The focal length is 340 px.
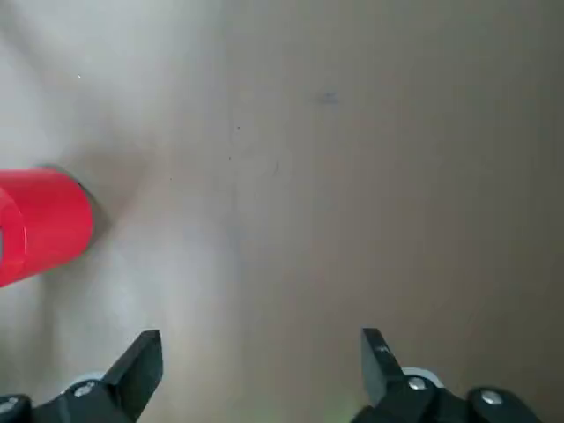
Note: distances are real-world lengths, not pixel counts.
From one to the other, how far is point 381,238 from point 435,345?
234 mm

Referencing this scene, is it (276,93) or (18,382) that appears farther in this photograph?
(18,382)

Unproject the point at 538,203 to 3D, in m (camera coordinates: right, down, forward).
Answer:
(0.451, -0.017, 0.597)

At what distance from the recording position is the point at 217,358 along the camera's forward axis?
2.184 feet

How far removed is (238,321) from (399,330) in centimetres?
30.6

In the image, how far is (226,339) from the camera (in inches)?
25.96

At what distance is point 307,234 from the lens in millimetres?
625

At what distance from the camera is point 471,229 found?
609 millimetres

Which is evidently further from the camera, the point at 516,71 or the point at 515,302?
the point at 515,302

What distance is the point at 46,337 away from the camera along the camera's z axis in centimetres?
67.8

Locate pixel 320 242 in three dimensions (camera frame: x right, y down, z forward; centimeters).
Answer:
(6.8, 5.4, 62.5)

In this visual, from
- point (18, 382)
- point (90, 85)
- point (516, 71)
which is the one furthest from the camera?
point (18, 382)

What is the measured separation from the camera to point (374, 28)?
0.571m

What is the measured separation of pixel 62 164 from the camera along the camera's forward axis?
628mm

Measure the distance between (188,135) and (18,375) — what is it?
1.985 ft

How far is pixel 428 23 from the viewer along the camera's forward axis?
56.6 cm

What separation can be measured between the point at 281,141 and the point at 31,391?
717 mm

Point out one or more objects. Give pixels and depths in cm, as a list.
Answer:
- trash can [40, 226]: 50.0 cm
